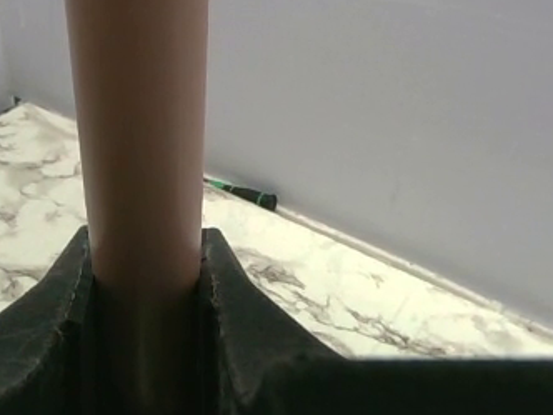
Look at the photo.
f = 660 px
Which is closer to where the photo was taken from, pixel (500, 304) or the pink pole at (132, 54)? Answer in JSON.

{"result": "pink pole at (132, 54)"}

Find the depth of pixel (39, 77). Use mm. Answer in JSON.

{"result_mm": 775}

For this image, is pixel (302, 222) less than 260 mm away from the camera? Answer in JSON.

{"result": false}

Find out if pixel (130, 182) is farther than 40 mm from the camera
Answer in JSON.

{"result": true}

Okay, how far behind pixel (199, 65) does pixel (537, 314) sit (mm)? Answer in JSON.

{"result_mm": 497}

